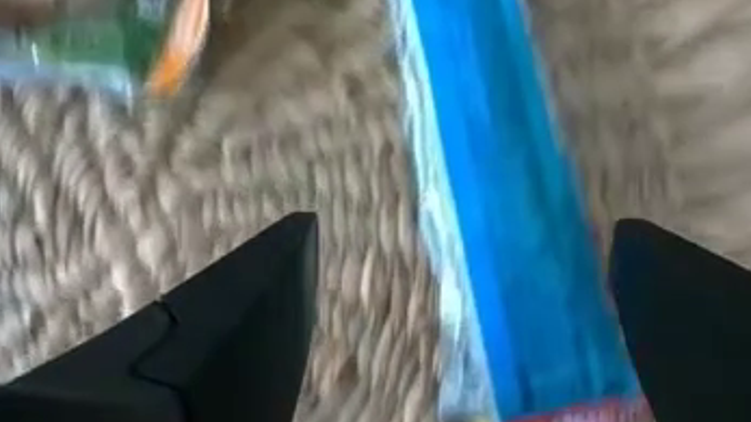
Query: For alignment with the bright blue foil-wrapped granola bar at (x=503, y=178), what lateral step should the arm take in millimeters?
Result: Looks like 7 millimetres to the right.
Query: Report the distance the bright blue foil-wrapped granola bar at (x=503, y=178) lies ahead of the fingertips along the gripper's heading. I need it in millimeters.
Result: That'd be 29 millimetres.
